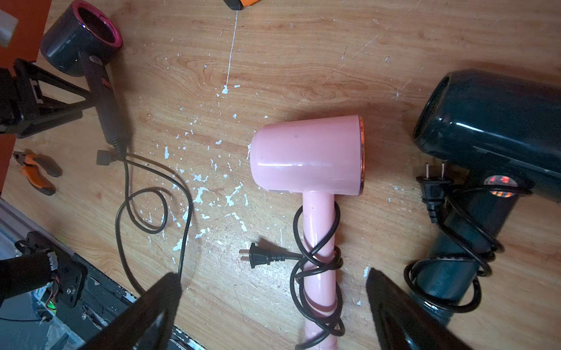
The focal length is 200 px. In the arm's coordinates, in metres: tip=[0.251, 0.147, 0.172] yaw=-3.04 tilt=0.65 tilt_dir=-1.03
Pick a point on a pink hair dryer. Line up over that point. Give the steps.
Pink hair dryer: pixel (309, 158)
Where the gripper would land: (310, 237)
Gap right in the image ≈ 0.004 m
Gap up in the image ≈ 0.072 m
Image right, in the arm's axes = (cos(yaw), sin(yaw)) = (cos(-3.04), sin(-3.04)) = (-0.995, -0.101)
Image up, in the arm's axes = (-sin(yaw), cos(yaw)) = (0.101, -0.995)
Move = gap right × image right + gap up × image up = 0.004 × (-0.995, -0.101) + 0.072 × (0.101, -0.995) = (0.003, -0.072) m
Target = tip + move = (0.251, 0.147) + (0.003, -0.072) = (0.254, 0.075) m
Length of the move = √(0.003² + (-0.072)²) = 0.072 m
Lined up already (within 0.02 m)? 0.072 ≥ 0.02, so no
